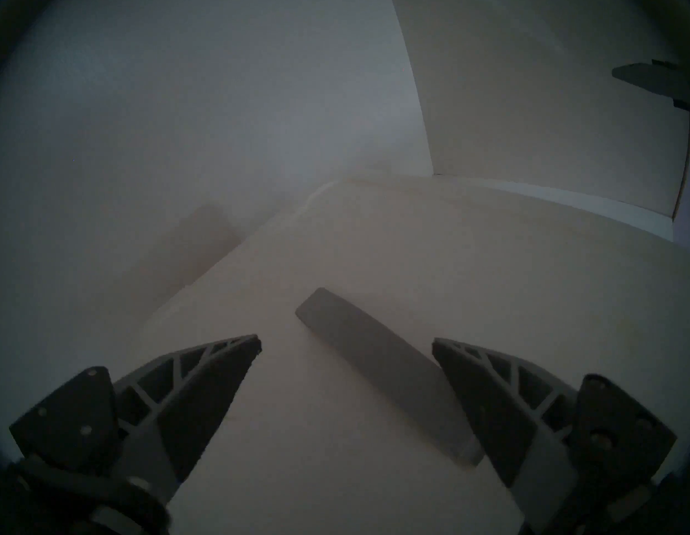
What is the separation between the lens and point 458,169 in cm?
62.4

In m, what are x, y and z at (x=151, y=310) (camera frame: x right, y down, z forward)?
(-0.243, 0.054, 0.312)

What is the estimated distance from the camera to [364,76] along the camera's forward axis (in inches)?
17.24

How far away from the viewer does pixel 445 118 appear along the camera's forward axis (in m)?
0.550

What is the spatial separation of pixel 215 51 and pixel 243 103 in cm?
7.1

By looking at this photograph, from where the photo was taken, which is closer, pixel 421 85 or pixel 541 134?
pixel 541 134

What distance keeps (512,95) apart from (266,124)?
0.435 metres

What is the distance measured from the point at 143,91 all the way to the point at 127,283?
0.712 ft

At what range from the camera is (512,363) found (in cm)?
8.0

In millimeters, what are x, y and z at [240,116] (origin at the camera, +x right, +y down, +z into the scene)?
(-133, -193, 323)

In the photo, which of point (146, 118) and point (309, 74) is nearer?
point (146, 118)

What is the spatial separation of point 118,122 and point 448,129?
1.955 feet

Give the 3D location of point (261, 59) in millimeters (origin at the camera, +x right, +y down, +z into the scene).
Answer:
(-109, -272, 314)

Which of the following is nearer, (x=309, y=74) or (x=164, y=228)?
(x=164, y=228)

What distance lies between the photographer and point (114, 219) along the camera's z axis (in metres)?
0.259

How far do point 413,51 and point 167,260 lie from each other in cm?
57.9

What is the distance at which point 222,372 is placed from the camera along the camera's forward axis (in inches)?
3.48

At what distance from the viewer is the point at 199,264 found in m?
0.342

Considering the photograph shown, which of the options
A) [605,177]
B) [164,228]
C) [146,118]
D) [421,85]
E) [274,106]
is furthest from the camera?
[421,85]

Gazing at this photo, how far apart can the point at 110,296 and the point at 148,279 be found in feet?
0.155

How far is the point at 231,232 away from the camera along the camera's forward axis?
0.360 m

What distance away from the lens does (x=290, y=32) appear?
32.5 cm

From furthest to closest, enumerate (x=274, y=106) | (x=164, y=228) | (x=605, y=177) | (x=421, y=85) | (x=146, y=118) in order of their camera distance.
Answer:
(x=421, y=85)
(x=605, y=177)
(x=274, y=106)
(x=164, y=228)
(x=146, y=118)
